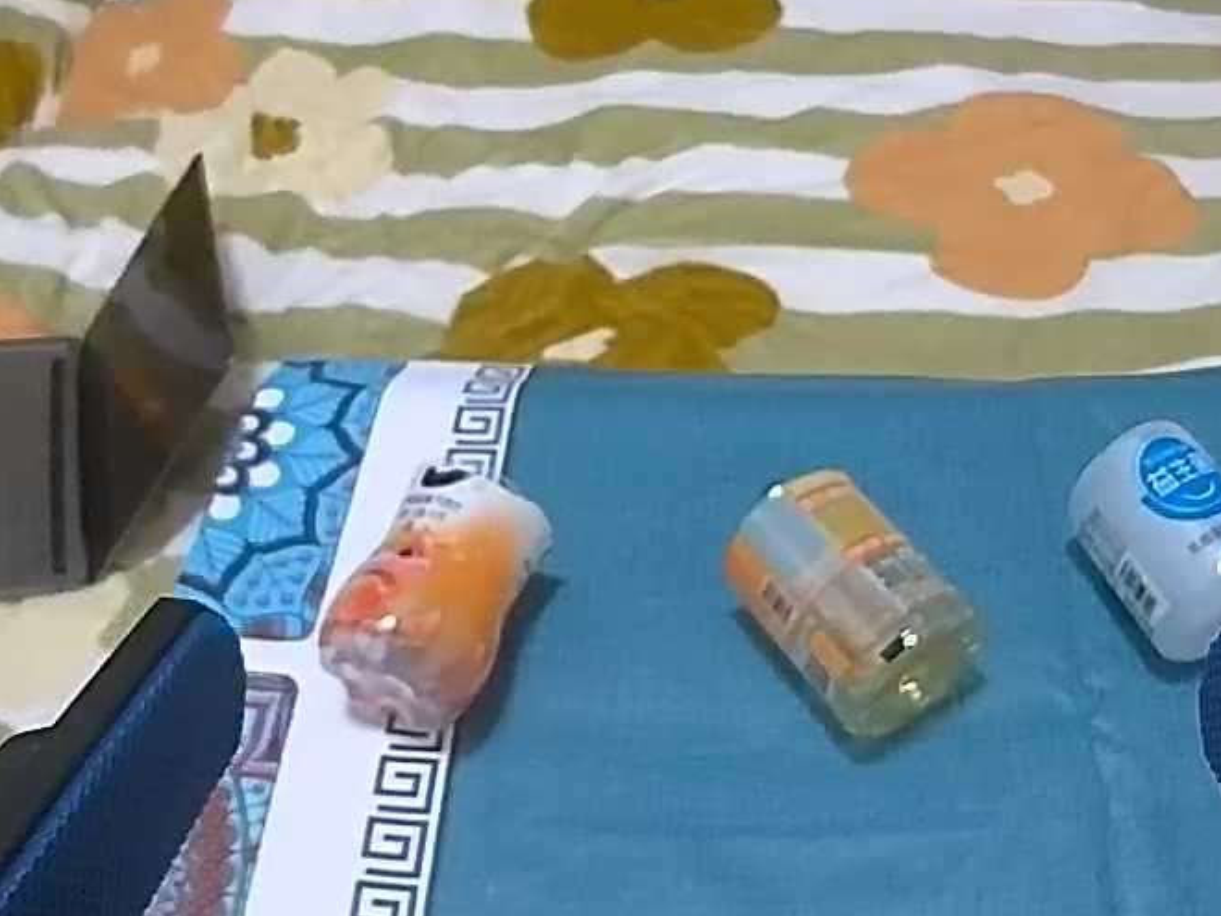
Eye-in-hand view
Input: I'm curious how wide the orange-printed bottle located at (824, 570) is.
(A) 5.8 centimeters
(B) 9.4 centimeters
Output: A
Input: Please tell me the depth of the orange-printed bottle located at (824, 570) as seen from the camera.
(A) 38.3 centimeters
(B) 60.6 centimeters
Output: A
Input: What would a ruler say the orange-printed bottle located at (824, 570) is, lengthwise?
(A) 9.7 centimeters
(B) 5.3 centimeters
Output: A
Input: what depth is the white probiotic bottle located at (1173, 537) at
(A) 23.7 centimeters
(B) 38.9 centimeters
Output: B
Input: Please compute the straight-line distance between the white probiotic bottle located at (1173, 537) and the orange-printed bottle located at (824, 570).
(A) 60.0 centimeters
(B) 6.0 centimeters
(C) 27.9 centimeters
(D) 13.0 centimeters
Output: D
